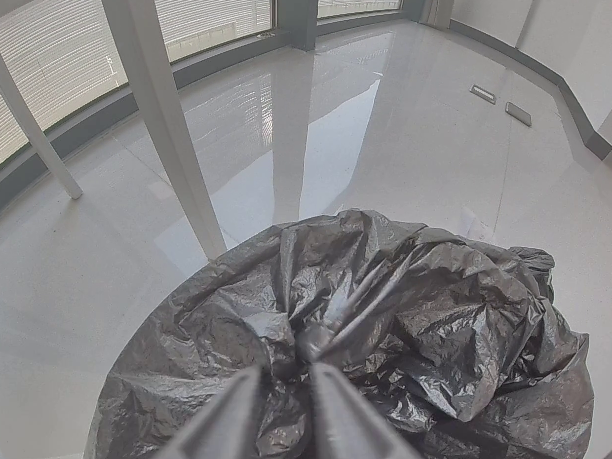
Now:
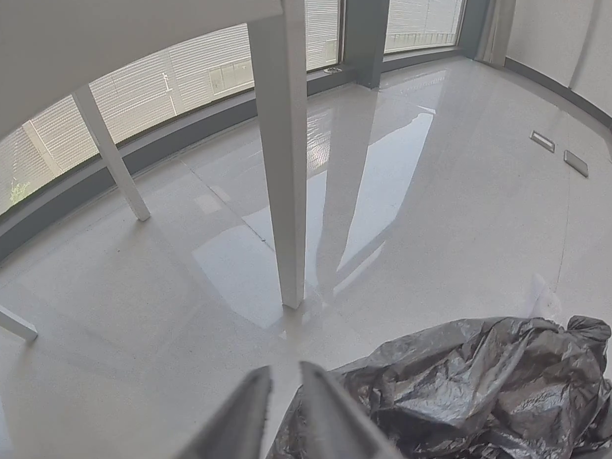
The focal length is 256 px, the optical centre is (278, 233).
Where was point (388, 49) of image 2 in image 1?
[325, 13]
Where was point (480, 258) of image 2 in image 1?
[413, 202]
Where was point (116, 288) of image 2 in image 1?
[55, 268]
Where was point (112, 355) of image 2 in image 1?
[56, 332]
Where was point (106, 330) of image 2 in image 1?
[49, 309]
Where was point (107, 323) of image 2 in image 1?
[49, 302]
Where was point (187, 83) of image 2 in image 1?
[116, 60]
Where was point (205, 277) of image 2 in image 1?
[136, 244]
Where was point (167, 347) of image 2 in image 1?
[104, 316]
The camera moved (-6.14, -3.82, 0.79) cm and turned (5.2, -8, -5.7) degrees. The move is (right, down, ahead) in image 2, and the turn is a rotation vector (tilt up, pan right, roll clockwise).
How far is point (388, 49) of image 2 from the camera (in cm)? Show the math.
In image 1: (325, 13)
Lens distortion: too large to triangulate
Estimated depth ≈ 106.0 cm
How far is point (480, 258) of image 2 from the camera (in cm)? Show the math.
In image 1: (413, 202)
Lens distortion: too large to triangulate
Estimated depth ≈ 40.5 cm
